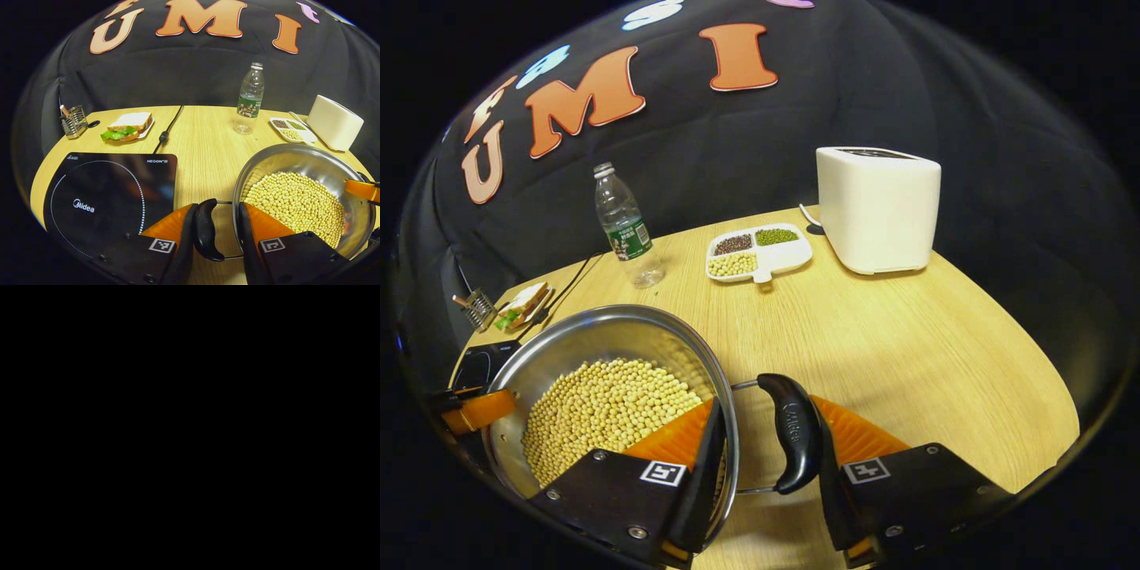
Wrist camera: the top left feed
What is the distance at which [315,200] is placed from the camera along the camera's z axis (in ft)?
0.500

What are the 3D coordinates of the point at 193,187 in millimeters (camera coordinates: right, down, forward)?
(5, 90, 229)

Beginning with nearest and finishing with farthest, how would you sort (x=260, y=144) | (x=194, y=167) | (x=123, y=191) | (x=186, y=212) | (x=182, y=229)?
(x=182, y=229) → (x=186, y=212) → (x=123, y=191) → (x=194, y=167) → (x=260, y=144)

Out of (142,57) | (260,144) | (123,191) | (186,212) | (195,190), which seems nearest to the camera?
(186,212)

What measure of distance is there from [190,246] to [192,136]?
315 millimetres

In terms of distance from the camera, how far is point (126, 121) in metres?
0.374

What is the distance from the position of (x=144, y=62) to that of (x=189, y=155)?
0.517m

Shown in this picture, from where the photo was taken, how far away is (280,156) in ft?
0.684

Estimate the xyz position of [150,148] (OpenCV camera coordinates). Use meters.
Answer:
(-0.098, 0.017, 0.327)

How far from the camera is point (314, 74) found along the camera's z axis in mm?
376

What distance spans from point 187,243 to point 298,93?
0.753 metres

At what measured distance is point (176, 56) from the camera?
45.6 cm

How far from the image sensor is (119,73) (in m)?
0.525

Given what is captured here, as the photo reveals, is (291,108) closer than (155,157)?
No

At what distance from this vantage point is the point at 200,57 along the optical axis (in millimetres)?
440

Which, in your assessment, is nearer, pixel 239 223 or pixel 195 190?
pixel 239 223

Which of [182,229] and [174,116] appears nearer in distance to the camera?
[182,229]

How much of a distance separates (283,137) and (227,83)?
32.0 cm

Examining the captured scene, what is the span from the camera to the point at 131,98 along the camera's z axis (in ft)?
2.030

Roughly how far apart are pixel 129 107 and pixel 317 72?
0.994 metres

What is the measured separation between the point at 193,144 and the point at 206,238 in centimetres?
26.5

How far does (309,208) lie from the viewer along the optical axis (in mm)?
142

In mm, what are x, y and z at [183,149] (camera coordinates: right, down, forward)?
(-15, 18, 321)
